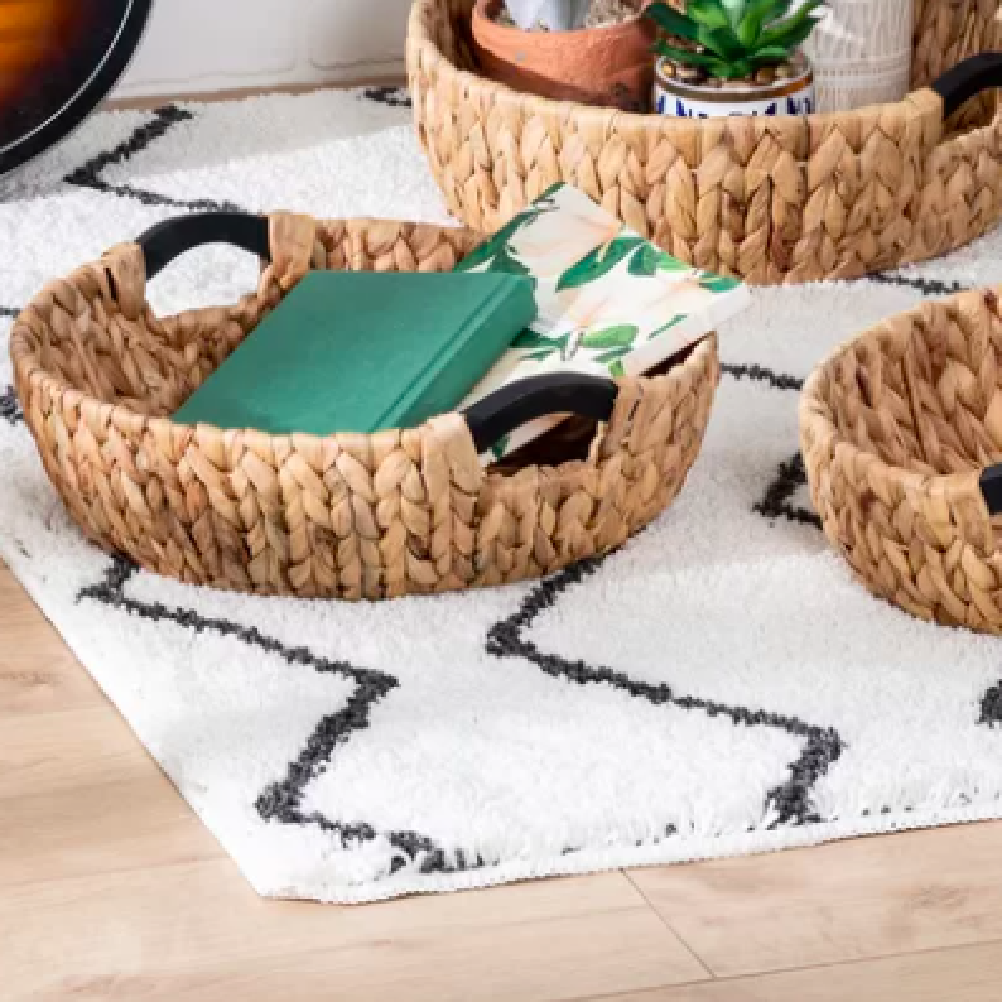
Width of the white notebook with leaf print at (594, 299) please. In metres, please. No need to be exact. 0.16 m
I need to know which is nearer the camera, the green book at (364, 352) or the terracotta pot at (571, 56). the green book
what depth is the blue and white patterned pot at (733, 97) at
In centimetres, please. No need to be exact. 255 cm
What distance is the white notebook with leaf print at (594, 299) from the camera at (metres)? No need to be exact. 2.24 m
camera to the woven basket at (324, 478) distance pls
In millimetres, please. 2054 mm
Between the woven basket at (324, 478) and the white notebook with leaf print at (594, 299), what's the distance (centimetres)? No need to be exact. 24 cm
